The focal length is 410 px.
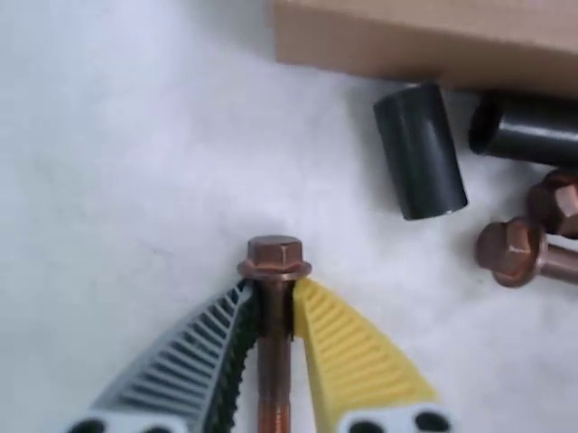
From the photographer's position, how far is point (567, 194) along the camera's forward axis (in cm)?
14.3

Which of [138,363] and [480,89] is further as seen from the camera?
[480,89]

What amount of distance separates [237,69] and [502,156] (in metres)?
0.10

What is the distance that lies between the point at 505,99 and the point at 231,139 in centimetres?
9.7

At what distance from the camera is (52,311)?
152 millimetres

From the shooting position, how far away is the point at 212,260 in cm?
15.7

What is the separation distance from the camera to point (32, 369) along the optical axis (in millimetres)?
154

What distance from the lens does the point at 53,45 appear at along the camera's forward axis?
0.459 feet

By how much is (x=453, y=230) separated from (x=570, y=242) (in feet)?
0.16

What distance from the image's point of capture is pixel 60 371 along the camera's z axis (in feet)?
0.51

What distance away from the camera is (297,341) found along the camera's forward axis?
0.15 metres

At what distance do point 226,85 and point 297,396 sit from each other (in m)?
0.12

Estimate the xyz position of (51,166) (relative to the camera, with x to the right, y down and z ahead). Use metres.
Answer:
(-0.084, -0.018, 0.145)

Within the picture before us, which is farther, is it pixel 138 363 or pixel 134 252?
pixel 134 252

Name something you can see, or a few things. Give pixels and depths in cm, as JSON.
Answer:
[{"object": "bolt", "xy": [273, 306], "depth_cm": 12.6}]

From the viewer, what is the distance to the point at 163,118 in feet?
0.48

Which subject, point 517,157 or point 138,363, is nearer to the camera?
point 138,363

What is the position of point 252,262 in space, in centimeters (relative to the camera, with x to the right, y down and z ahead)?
(-1.1, 1.4, 12.7)
